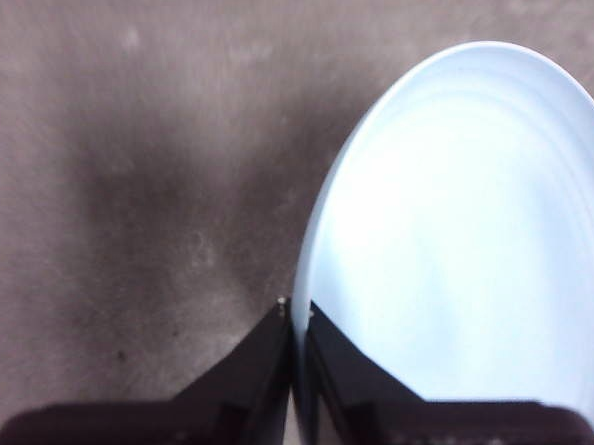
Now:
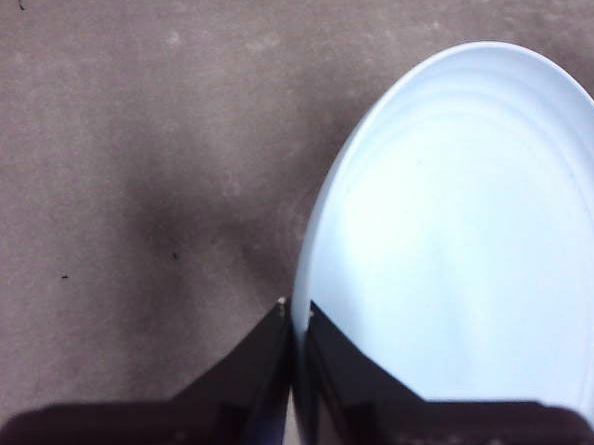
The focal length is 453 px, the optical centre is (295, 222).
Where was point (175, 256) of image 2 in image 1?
[121, 356]
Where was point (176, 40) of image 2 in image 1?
[136, 45]
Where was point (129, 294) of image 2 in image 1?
hidden
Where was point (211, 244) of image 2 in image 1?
[172, 337]
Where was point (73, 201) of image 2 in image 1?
out of view
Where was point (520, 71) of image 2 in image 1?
moved
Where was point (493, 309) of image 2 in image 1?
out of view
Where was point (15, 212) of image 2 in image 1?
out of view
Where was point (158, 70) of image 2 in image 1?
[109, 85]
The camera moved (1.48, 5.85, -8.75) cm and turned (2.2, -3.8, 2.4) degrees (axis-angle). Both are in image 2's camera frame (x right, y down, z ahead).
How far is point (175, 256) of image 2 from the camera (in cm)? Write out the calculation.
In image 1: (121, 356)
Lens distortion: small
With the camera's turn undone = (121, 356) rotated by (-2.2, 3.8, -2.4) degrees = (159, 378)
Disparity in y = 378 - 256 = 122 px
Pixels from centre = 378 - 222 = 156 px
Depth = (focal length · move down - pixels from centre · move ahead) / disparity = (453 · 5.85 - 156 · (-8.75)) / 122 = (2650.05 - (-1365)) / 122 = 4015.05 / 122 = 32.9 cm
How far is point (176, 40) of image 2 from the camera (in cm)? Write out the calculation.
In image 1: (136, 45)
Lens distortion: small
With the camera's turn undone = (136, 45) rotated by (-2.2, 3.8, -2.4) degrees = (164, 74)
Disparity in y = 74 - 40 = 34 px
Pixels from centre = 74 - 222 = -148 px
Depth = (focal length · move down - pixels from centre · move ahead) / disparity = (453 · 5.85 - (-148) · (-8.75)) / 34 = (2650.05 - 1295) / 34 = 1355.05 / 34 = 39.9 cm
